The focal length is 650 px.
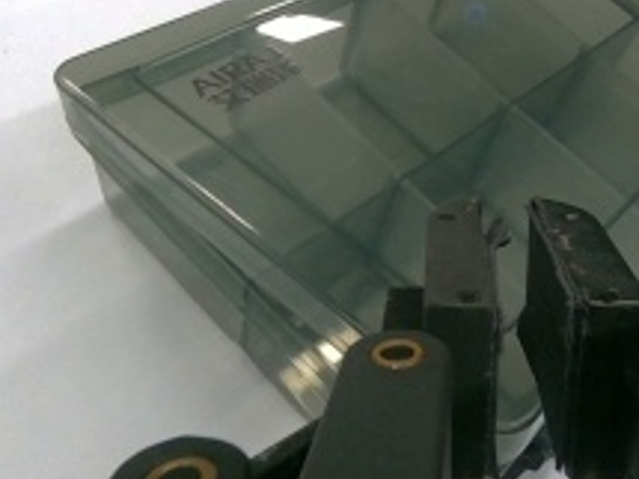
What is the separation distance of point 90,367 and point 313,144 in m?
0.08

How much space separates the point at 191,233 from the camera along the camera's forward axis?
152 mm

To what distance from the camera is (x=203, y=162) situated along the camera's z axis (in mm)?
164

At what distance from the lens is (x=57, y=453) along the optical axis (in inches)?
6.40

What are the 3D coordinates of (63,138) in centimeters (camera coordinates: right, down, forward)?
(-7.5, -3.0, 21.2)

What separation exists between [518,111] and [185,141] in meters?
0.10

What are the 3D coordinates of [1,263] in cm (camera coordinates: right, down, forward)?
(-8.2, 0.6, 18.7)

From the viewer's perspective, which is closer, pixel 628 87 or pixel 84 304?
pixel 84 304

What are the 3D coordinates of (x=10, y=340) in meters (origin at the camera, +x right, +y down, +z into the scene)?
(-0.075, 0.025, 0.176)

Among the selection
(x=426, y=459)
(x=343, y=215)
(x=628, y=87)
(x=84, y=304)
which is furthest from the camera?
(x=628, y=87)

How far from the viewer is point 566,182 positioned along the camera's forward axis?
0.594 feet

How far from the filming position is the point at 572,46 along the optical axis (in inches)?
8.45

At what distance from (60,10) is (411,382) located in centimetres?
22.1

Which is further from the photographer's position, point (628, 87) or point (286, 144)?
point (628, 87)

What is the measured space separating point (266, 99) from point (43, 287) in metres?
0.08

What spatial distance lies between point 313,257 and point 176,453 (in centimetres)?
9.0

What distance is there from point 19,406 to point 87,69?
84 millimetres

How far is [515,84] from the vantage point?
0.20 metres

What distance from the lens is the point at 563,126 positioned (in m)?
0.19

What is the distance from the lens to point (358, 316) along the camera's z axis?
0.467ft

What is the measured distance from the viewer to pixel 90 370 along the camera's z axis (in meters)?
0.17

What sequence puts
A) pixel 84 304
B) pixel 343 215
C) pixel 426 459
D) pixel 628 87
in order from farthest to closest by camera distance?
pixel 628 87
pixel 84 304
pixel 343 215
pixel 426 459

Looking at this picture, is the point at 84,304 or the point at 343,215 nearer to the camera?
the point at 343,215
